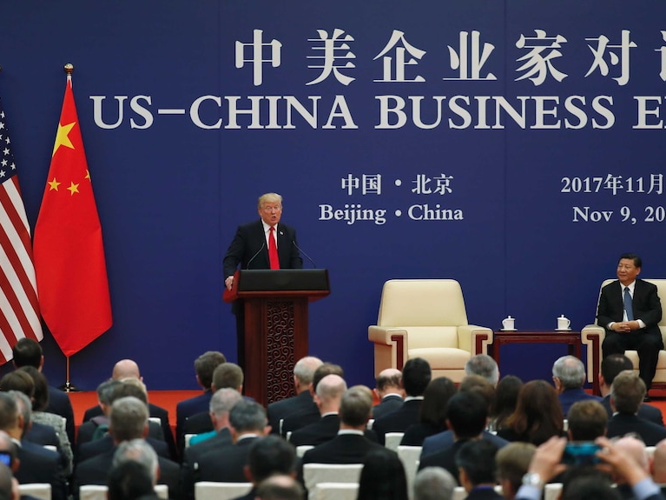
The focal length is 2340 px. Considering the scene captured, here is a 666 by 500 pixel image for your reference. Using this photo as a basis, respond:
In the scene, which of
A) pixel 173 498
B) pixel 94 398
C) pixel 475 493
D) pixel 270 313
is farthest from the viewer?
pixel 94 398

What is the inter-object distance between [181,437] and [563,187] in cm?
924

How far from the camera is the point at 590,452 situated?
8389 millimetres

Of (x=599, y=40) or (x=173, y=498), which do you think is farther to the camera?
(x=599, y=40)

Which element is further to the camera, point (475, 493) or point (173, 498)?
point (173, 498)

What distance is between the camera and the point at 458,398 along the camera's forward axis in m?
8.86

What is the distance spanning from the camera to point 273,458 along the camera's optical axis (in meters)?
7.25

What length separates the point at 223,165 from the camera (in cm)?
1991

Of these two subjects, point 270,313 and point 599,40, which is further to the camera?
point 599,40

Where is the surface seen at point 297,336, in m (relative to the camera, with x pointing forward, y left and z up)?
(14.41, 0.22, -0.53)

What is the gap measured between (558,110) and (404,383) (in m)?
9.14

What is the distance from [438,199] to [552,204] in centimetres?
99

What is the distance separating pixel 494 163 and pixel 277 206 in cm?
433

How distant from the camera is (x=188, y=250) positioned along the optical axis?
19.9m

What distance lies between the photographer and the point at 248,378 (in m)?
14.4

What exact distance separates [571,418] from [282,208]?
449 inches

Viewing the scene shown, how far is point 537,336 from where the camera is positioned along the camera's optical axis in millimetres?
18482

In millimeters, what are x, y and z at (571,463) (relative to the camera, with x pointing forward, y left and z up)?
(8405, -859, -765)

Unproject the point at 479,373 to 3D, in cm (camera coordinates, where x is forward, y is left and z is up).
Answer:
(1205, -76, -64)

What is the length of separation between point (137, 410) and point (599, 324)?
10718mm

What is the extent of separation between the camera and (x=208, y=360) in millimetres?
12399

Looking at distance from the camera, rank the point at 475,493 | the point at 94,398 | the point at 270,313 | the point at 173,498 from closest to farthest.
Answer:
the point at 475,493 < the point at 173,498 < the point at 270,313 < the point at 94,398

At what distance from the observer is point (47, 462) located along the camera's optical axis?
9.02 m
